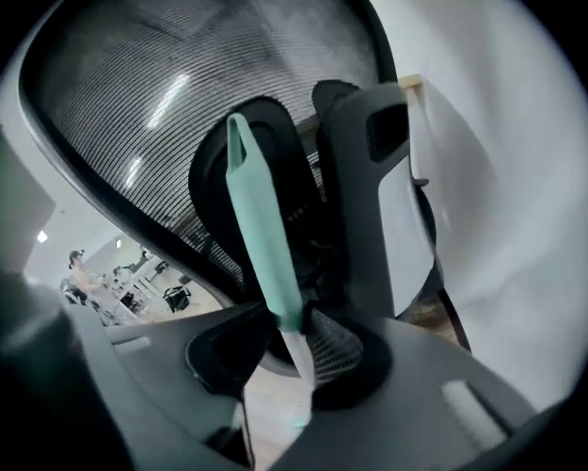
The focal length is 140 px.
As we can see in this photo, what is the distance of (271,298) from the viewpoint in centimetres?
8.7

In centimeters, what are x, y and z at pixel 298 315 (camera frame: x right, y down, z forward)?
(0.3, 5.7, 9.4)

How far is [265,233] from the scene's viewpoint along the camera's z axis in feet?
0.24

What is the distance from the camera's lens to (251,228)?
0.236 ft

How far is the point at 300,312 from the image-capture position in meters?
0.09

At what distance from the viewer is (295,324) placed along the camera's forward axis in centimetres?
9.5

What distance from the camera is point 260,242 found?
0.07 metres

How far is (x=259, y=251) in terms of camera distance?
7.6 cm

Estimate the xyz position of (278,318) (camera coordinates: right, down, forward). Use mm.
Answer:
(-11, 59, 93)

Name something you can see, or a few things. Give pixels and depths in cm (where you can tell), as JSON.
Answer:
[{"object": "black mesh office chair", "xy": [124, 108]}, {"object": "broom", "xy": [261, 231], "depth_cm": 7.3}]

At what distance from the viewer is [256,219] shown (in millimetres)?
71
